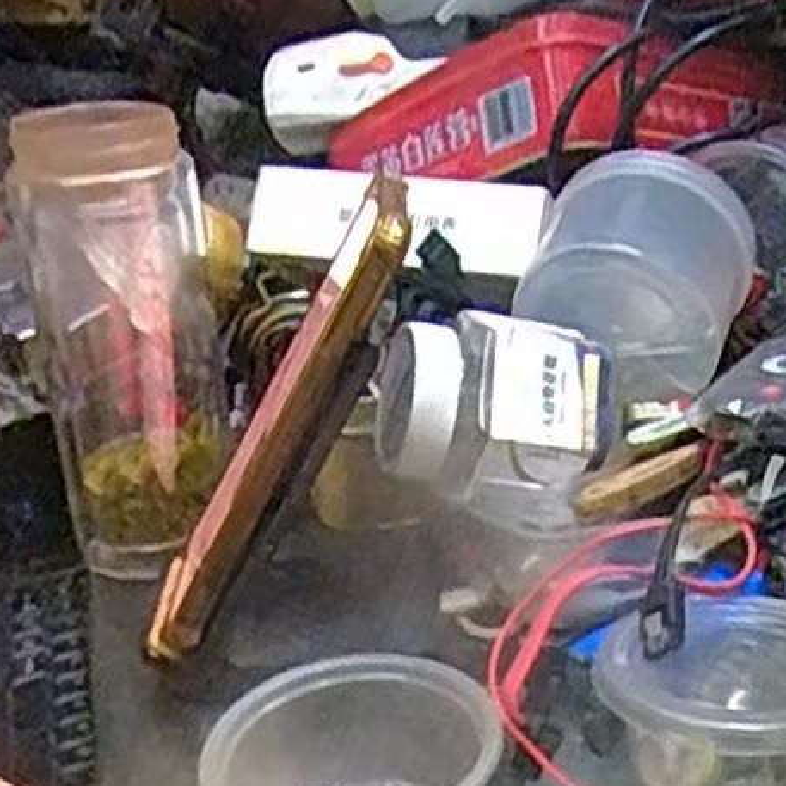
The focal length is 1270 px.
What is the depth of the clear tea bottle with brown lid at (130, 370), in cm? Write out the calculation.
Opposite edges: (66, 104), (157, 578)
Real size ≈ 18.4 cm
Size in pixels = √((157 - 66)² + (578 - 104)²) = 483 px
Distance = focal length · real size / size in pixels = 1270 · 18.4 / 483 = 48.4 cm
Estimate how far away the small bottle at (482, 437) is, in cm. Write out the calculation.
Opposite edges: (374, 423), (618, 423)
Real size ≈ 8.4 cm
Size in pixels = 618 - 374 = 244 px
Distance = focal length · real size / size in pixels = 1270 · 8.4 / 244 = 43.7 cm
